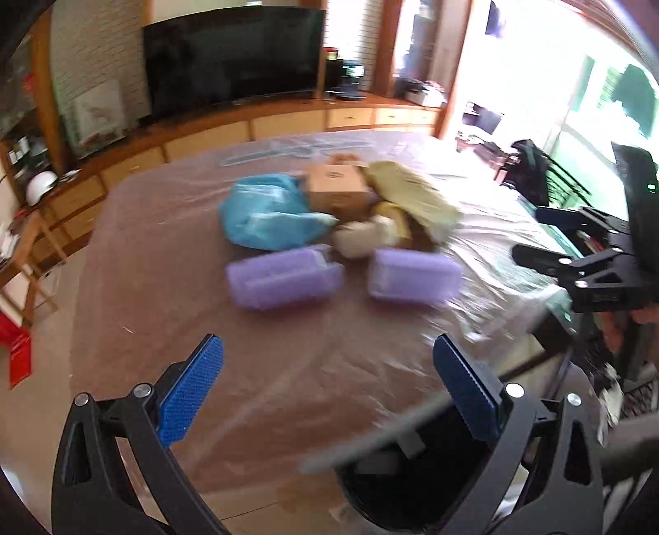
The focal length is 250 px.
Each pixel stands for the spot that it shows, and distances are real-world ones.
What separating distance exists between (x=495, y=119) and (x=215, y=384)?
3.737 m

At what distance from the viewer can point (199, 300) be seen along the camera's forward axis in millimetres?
188

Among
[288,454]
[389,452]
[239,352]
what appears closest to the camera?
[288,454]

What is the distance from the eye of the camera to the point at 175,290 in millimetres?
190

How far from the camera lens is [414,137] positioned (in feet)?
1.547

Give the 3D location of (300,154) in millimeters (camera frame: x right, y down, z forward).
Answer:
(-40, -175, 357)

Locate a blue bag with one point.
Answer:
(263, 213)

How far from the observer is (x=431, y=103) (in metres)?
1.938

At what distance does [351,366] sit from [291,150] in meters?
0.330

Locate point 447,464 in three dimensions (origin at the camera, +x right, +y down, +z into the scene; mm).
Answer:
(182, 295, 263)

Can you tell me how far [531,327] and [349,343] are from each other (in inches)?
7.15

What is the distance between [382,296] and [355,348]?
0.146 ft

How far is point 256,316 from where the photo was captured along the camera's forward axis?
0.186 metres

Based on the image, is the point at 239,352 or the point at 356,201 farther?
the point at 356,201

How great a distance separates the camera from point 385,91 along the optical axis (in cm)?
196.4

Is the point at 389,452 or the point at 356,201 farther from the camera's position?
the point at 389,452

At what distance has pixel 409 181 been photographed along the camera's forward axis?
0.245 metres

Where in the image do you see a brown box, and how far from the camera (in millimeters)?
(336,191), 222 millimeters

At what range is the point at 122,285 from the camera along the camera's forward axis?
185 millimetres
